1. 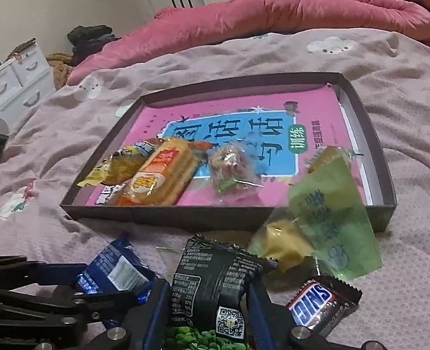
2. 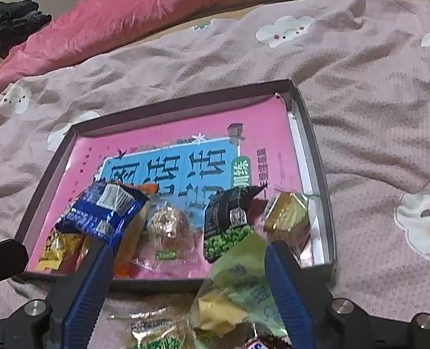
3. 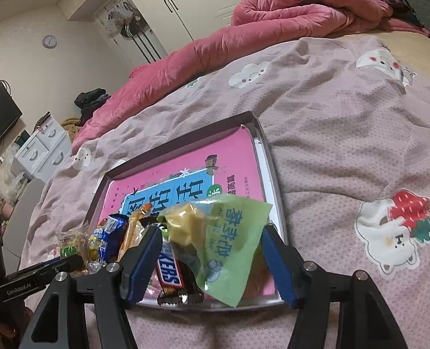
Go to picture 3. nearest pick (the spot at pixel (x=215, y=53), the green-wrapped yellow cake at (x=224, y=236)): green-wrapped yellow cake at (x=224, y=236)
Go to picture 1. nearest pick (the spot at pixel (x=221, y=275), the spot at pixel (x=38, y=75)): spot at pixel (x=221, y=275)
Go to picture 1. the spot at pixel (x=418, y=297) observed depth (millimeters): 104
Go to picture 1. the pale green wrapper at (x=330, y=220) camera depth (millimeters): 145
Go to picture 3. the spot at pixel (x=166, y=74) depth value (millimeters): 586
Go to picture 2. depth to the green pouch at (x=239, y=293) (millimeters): 188
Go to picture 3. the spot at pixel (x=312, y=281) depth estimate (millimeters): 63
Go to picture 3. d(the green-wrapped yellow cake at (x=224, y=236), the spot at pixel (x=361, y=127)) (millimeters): 187
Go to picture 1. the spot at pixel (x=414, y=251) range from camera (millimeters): 127
